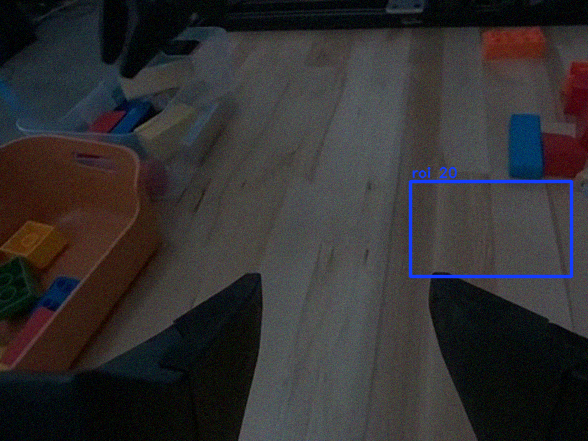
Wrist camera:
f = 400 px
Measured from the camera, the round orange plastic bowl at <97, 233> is 35.6 cm away.
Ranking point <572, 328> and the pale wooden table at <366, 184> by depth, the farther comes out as the pale wooden table at <366, 184>.
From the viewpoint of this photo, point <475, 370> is 8.1 cm away.
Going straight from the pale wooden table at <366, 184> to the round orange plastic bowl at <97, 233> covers 24.4 cm.
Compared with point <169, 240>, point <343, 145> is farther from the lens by 5.2 cm.
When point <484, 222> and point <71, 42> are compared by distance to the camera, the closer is point <484, 222>.
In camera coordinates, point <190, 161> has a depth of 39.8 cm.
